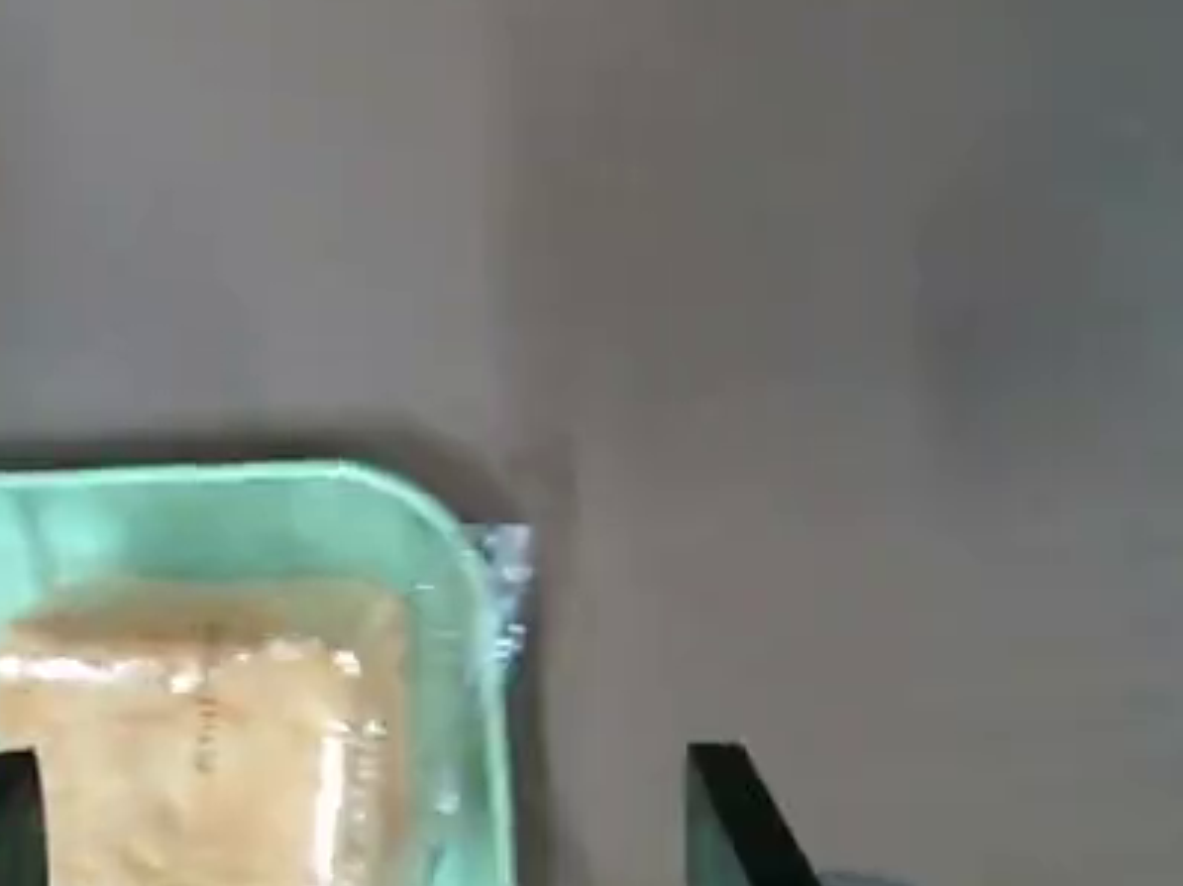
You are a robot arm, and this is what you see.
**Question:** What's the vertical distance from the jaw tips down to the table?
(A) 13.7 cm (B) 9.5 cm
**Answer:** (B) 9.5 cm

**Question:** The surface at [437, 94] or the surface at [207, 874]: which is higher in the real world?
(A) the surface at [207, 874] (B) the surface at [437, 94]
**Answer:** (A) the surface at [207, 874]

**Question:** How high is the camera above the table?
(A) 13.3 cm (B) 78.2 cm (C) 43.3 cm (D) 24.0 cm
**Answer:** (D) 24.0 cm

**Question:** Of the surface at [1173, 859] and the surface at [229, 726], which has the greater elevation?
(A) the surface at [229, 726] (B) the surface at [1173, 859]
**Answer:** (A) the surface at [229, 726]

